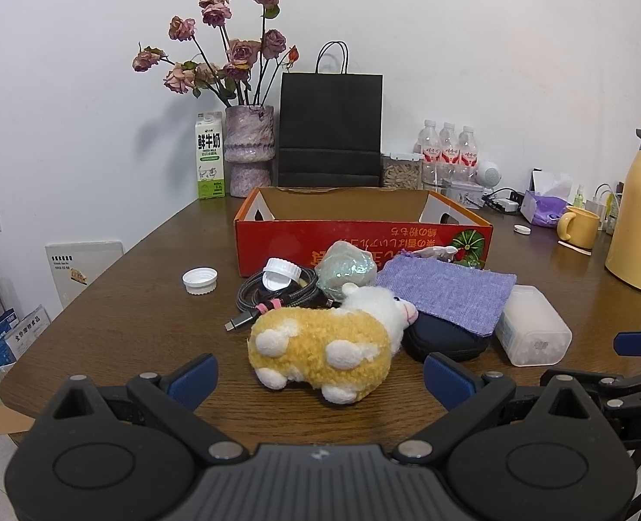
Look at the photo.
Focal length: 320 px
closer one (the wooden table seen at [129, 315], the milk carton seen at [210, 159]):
The wooden table
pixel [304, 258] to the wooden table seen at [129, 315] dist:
0.210m
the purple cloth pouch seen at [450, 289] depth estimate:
0.286m
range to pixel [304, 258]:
0.376m
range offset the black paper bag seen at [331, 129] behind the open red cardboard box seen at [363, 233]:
0.390m
